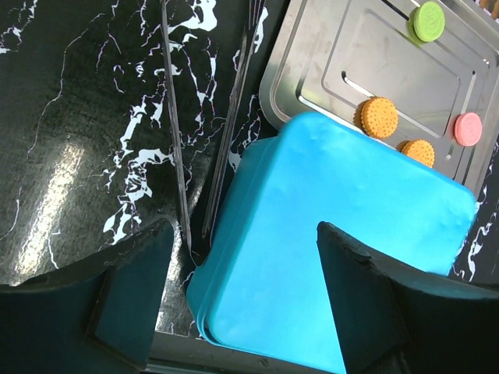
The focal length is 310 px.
What forward distance along the tool axis separates the fingertips from the silver tray seen at x=344, y=52?
=> about 24.7 cm
Quick one: lateral offset from the jaws to the silver tray seen at x=344, y=52?
=> 10.3 cm to the right
